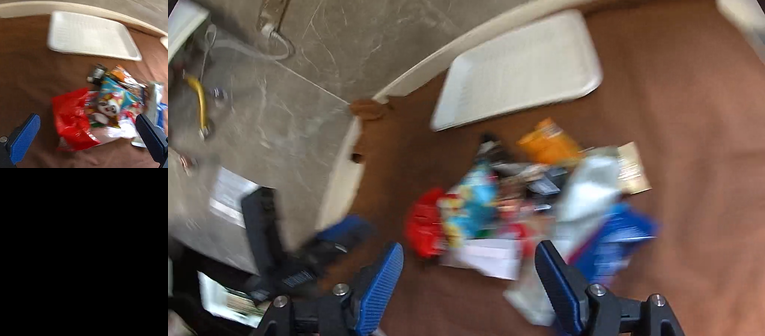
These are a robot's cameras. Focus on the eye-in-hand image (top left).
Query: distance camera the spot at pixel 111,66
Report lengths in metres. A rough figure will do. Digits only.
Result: 0.31
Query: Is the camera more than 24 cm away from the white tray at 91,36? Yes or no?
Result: yes
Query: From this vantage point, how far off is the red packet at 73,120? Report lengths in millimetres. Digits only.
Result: 175
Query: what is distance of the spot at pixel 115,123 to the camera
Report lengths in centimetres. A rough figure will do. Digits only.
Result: 19
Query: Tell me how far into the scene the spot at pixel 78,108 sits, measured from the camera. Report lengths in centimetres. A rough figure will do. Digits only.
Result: 19
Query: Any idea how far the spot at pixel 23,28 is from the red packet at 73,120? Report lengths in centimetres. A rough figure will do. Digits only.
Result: 30
